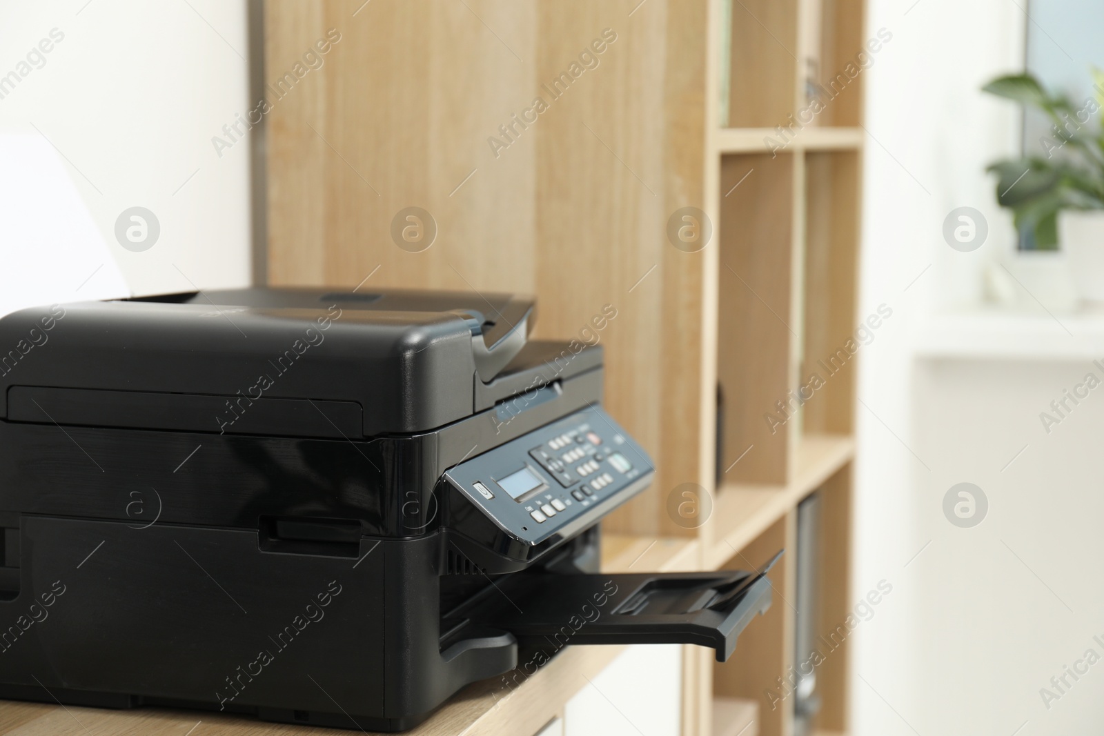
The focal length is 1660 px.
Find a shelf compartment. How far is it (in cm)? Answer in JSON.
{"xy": [754, 314], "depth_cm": 187.0}
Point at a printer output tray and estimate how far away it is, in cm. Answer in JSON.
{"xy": [628, 607], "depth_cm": 122.2}
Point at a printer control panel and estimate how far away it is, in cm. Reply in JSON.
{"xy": [555, 476], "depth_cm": 121.0}
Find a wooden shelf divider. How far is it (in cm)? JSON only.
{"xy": [789, 140], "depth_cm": 175.6}
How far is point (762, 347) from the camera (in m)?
1.86
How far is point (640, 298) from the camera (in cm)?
153.0
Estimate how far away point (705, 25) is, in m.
1.48
